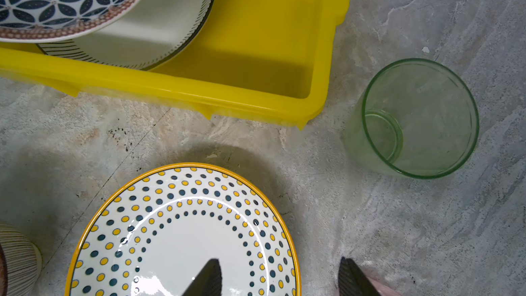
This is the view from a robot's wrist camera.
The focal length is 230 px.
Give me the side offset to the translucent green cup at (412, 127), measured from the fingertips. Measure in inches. From here, 5.5 in right.
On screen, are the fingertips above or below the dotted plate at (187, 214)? The fingertips appear below the dotted plate at (187, 214) in the picture.
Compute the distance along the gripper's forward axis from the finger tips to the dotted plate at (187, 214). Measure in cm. About 11.5 cm along the axis.
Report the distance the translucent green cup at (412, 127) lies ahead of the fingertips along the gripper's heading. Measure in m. I'd say 0.153 m.
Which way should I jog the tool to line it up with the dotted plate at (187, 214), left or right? Left, no doubt.
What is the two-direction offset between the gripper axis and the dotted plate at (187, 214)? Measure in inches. Shift 3.6 in left and 3.1 in down.
